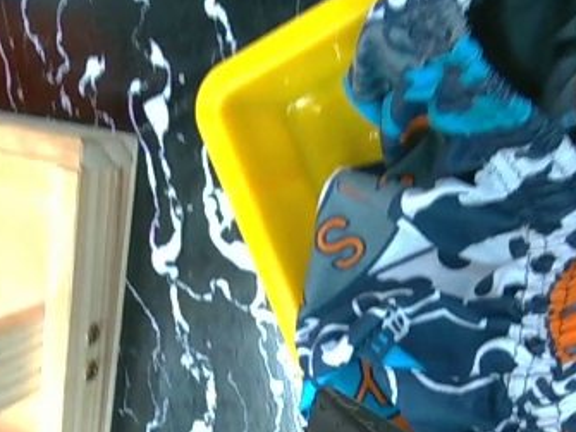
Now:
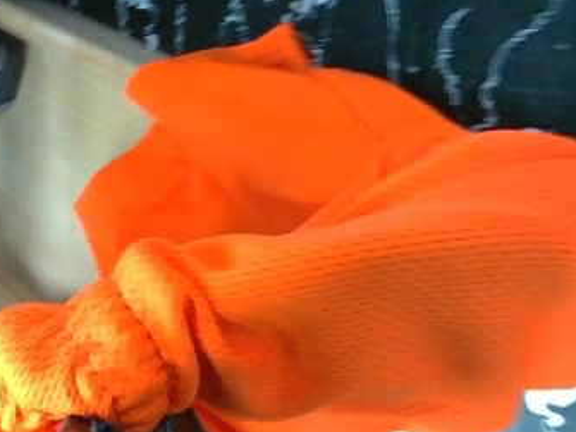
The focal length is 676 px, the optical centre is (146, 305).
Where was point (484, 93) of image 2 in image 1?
[58, 43]
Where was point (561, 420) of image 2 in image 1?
[176, 271]
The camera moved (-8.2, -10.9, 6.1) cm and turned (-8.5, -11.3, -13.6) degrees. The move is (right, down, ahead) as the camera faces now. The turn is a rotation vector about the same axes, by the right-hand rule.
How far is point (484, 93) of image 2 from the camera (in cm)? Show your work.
In image 1: (58, 43)
Lens distortion: small
With the camera's turn undone = (58, 43) rotated by (8.5, 11.3, 13.6) degrees = (271, -79)
Disparity in x = 271 − 484 = -213 px
Pixels from centre = 271 − 146 = 125 px
Depth = (focal length × move right − pixels from centre × move ahead) ÷ disparity = (676 × (-8.2) − 125 × 6.1) ÷ (-213) = (-5543.2 − 762.5) ÷ (-213) = -6305.7 ÷ (-213) = 29.6 cm
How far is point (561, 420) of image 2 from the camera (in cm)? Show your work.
In image 1: (176, 271)
Lens distortion: too large to triangulate
Depth ≈ 28.9 cm
